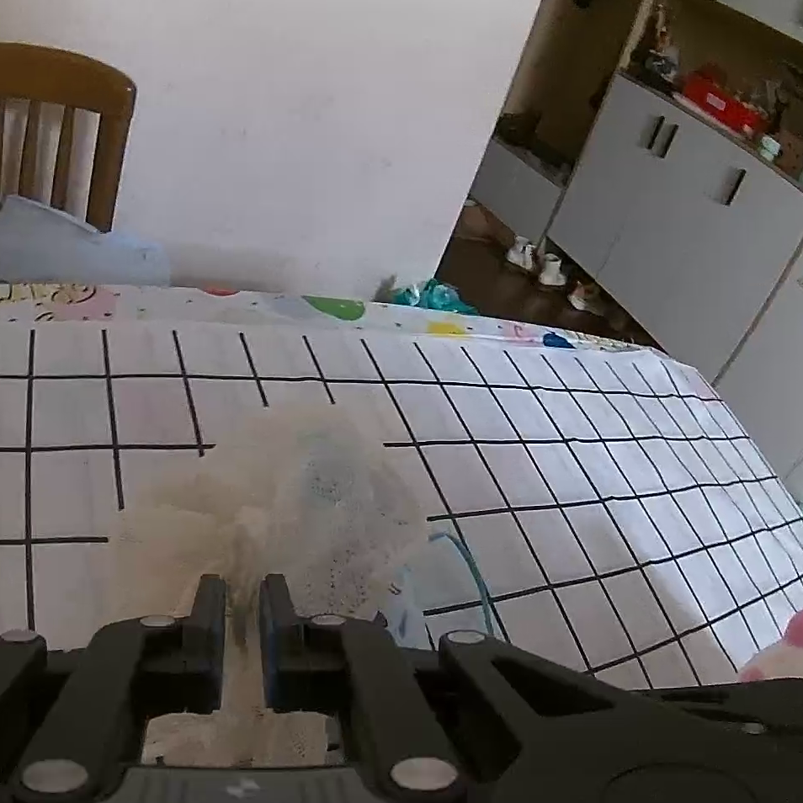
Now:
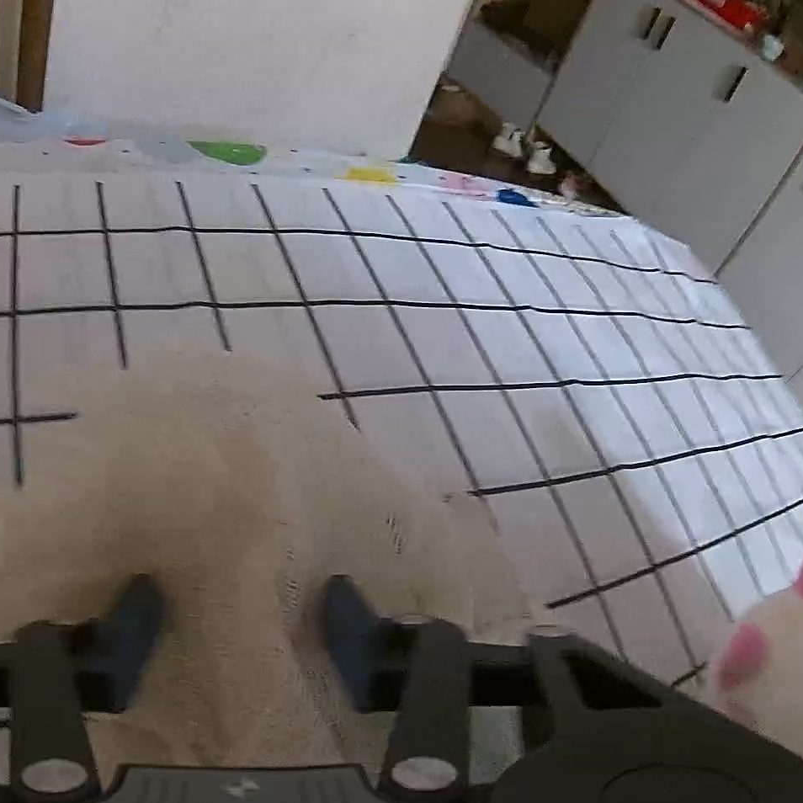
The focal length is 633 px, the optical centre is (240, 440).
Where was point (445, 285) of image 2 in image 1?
[512, 425]
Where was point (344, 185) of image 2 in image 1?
[429, 339]
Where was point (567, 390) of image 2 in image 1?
[607, 505]
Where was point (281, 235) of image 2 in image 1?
[389, 385]
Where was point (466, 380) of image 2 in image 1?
[534, 502]
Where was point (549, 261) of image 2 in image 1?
[587, 397]
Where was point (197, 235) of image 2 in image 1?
[327, 384]
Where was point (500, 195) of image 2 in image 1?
[545, 340]
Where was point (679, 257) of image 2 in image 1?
[689, 380]
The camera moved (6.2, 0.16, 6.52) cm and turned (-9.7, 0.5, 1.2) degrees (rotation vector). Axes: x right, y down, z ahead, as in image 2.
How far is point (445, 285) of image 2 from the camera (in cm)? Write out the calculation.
Match in image 1: (512, 425)
Lens distortion: too large to triangulate
Estimated depth ~ 28.4 cm
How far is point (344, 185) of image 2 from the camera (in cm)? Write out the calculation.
Match in image 1: (429, 339)
Lens distortion: too large to triangulate
Estimated depth ~ 31.5 cm
